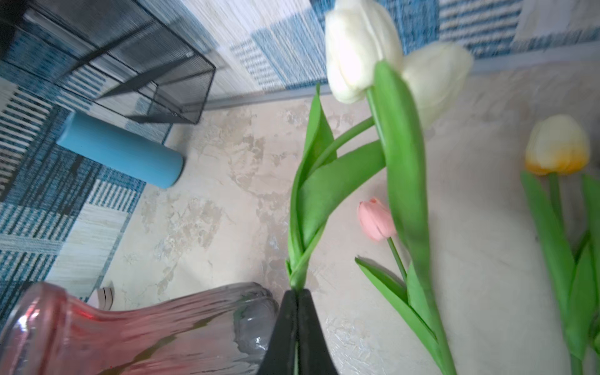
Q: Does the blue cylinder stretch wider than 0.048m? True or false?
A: true
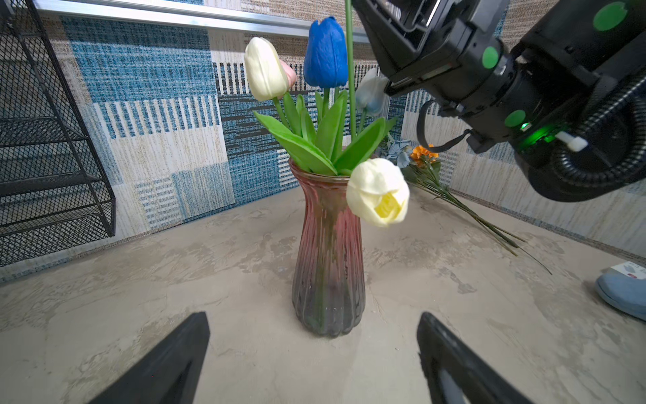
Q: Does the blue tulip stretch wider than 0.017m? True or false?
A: true
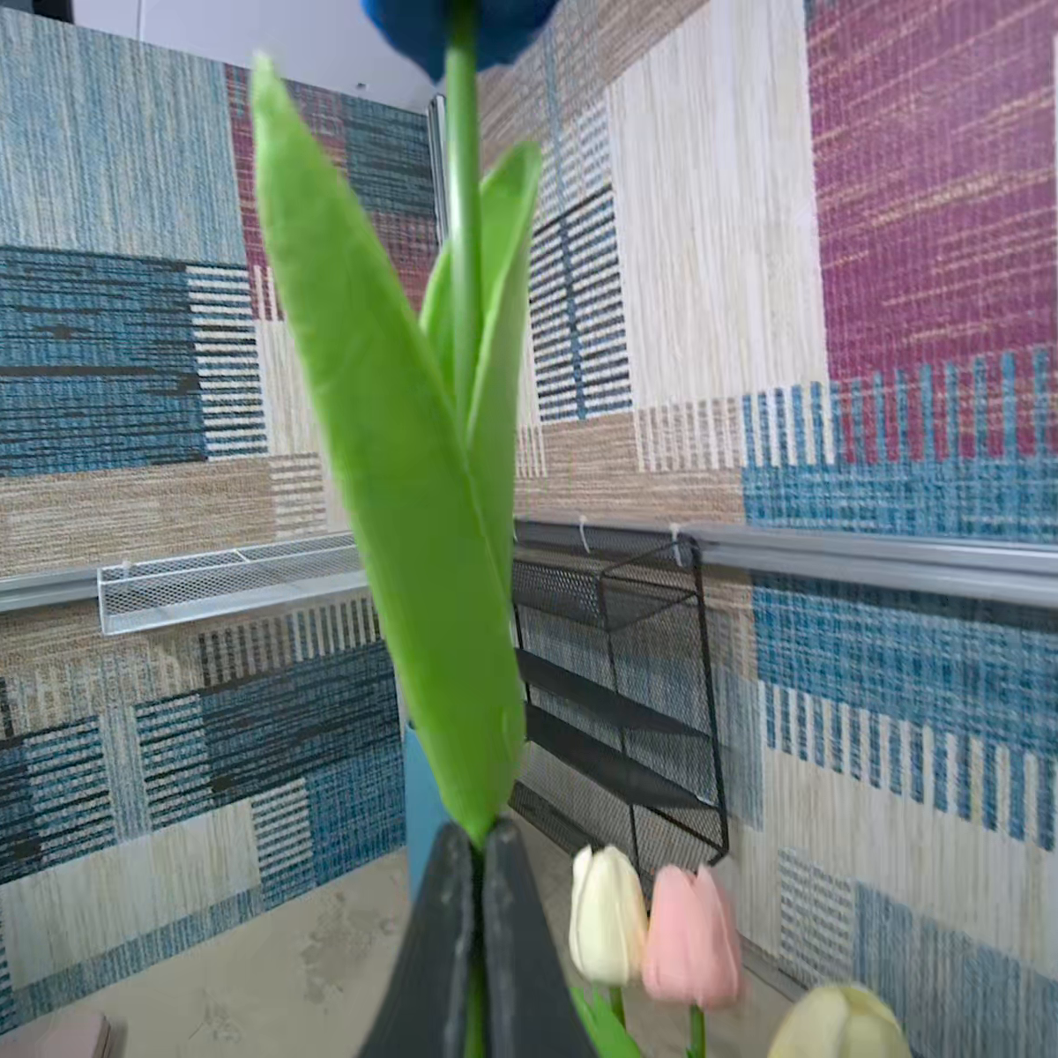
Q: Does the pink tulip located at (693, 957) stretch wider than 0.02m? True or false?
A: true
